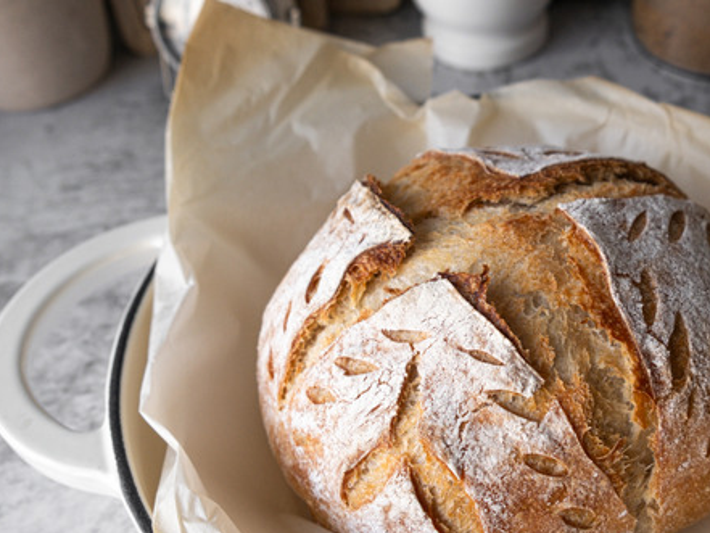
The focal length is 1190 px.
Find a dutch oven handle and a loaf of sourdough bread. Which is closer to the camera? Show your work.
Dutch oven handle: pixel (18, 338), depth: about 49.3 cm
Loaf of sourdough bread: pixel (519, 369), depth: about 43.9 cm
Compare the depths: 43.9 < 49.3
Closer: loaf of sourdough bread
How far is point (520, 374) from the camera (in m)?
0.44
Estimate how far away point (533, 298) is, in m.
0.46
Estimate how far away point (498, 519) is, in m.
0.44
